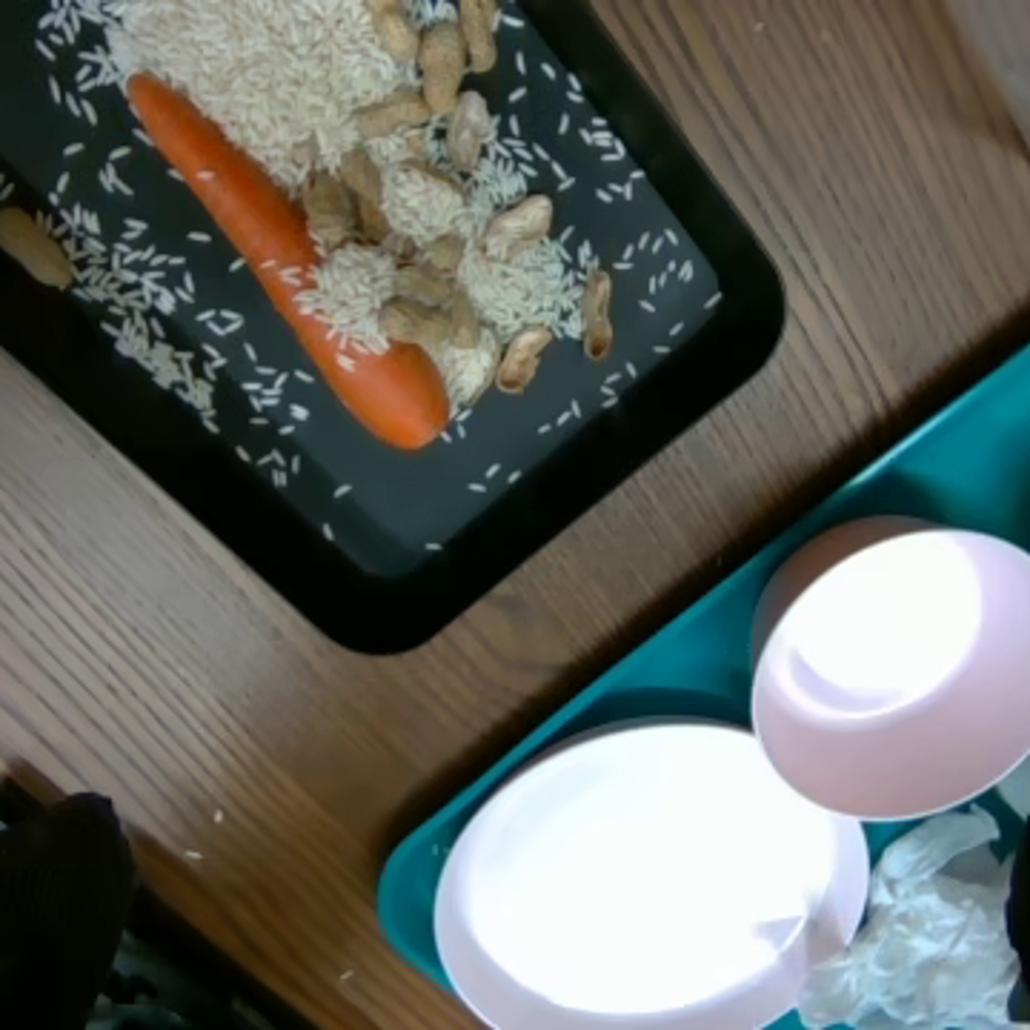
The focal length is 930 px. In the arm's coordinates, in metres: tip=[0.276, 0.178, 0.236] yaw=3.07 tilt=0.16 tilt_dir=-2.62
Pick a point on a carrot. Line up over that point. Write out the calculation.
Carrot: pixel (393, 396)
Going straight down, the gripper lands at: (477, 368)
Gap right in the picture ≈ -0.027 m
Gap up in the picture ≈ -0.005 m
Picture right, in the arm's axes = (cos(yaw), sin(yaw)) = (cos(3.07), sin(3.07)) = (-0.997, 0.072)
Picture up, in the arm's axes = (-sin(yaw), cos(yaw)) = (-0.072, -0.997)
Move = gap right × picture right + gap up × picture up = -0.027 × (-0.997, 0.072) + (-0.005) × (-0.072, -0.997) = (0.027, 0.003) m
Target = tip + move = (0.276, 0.178) + (0.027, 0.003) = (0.303, 0.181) m
Length of the move = √(0.027² + 0.003²) = 0.027 m
Already lined up (within 0.02 m)? 0.027 ≥ 0.02, so no
